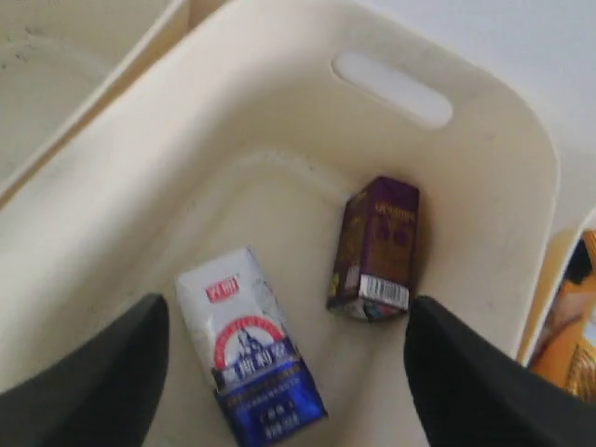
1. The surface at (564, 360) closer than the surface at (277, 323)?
Yes
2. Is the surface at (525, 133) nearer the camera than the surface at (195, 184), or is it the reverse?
The surface at (525, 133)
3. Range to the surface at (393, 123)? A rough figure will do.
Approx. 28 cm
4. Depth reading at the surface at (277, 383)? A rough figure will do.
Approx. 25 cm
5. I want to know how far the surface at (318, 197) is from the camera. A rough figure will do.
Approx. 34 cm
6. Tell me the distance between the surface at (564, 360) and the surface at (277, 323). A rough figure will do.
Approx. 14 cm
